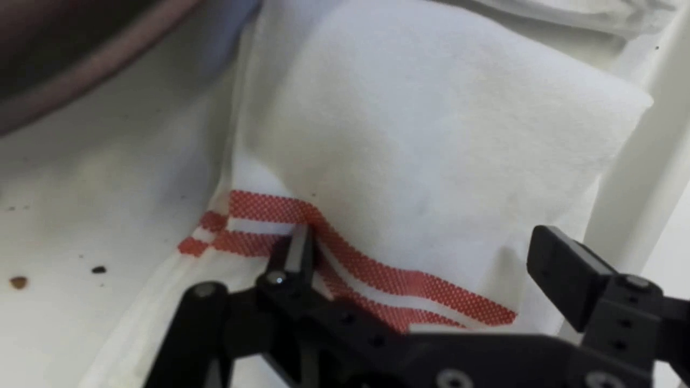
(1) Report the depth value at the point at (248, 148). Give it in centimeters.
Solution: Its depth is about 14.4 centimeters.
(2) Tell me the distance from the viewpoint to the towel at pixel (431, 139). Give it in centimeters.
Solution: The towel at pixel (431, 139) sits about 14.5 centimeters away.
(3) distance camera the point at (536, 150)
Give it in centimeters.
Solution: I'd estimate 15.1 centimeters.
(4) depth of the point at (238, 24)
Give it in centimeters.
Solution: The point at (238, 24) sits about 14.3 centimeters away.
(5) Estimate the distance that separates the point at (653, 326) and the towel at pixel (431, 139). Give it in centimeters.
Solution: About 8.4 centimeters, straight-line.
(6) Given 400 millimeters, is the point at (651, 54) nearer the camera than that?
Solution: Yes.
